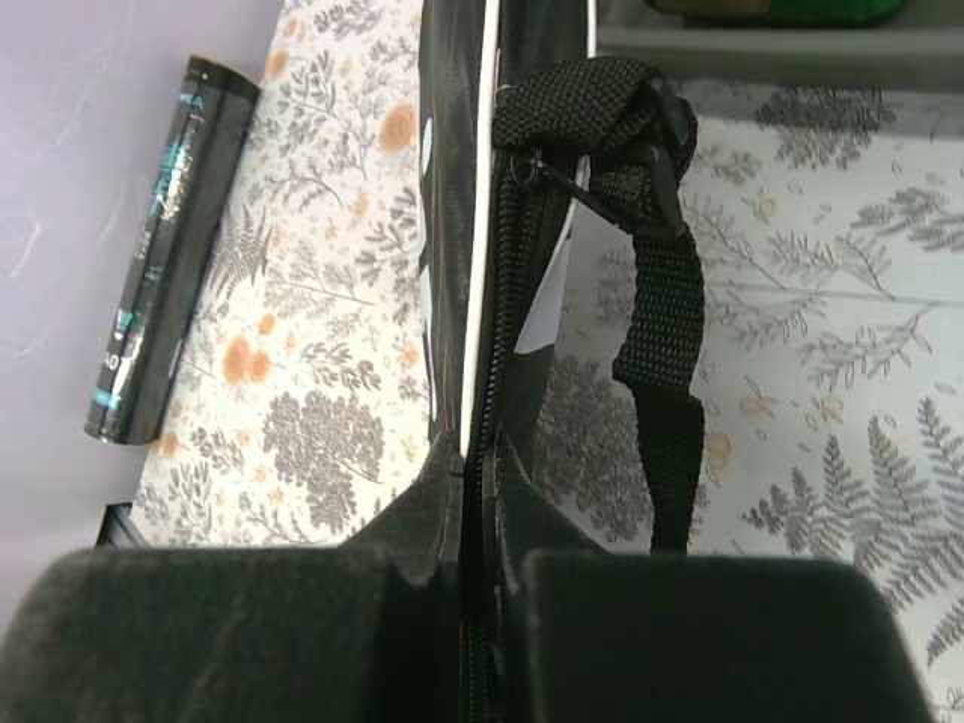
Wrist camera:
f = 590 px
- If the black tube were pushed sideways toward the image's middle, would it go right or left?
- right
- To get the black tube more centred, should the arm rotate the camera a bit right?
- no
